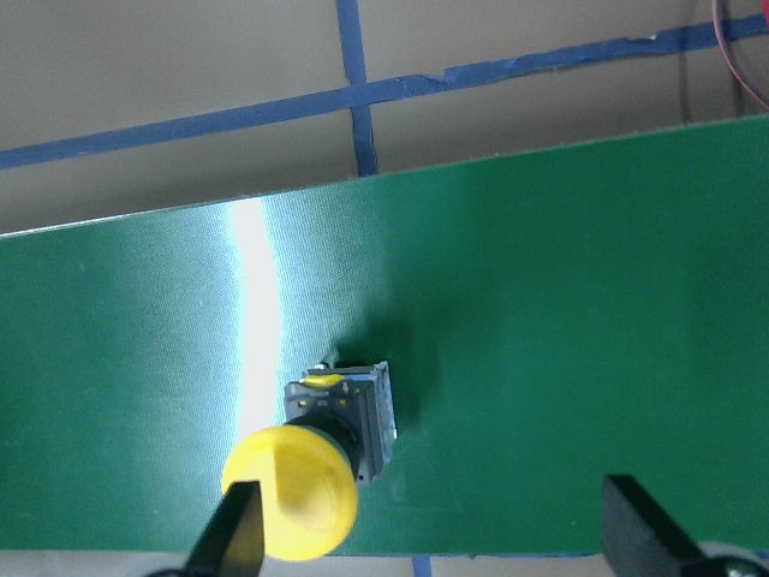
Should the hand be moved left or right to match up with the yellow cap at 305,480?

left

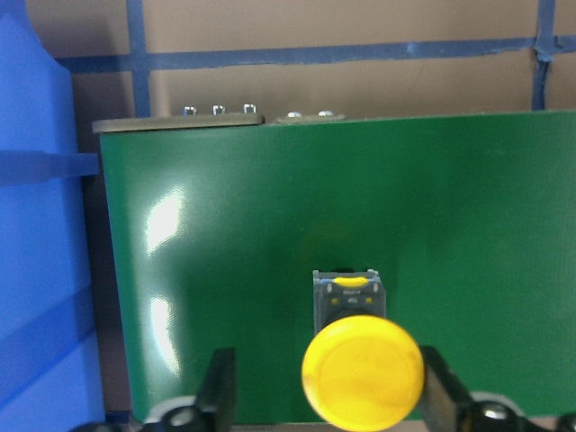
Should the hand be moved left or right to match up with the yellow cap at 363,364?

right

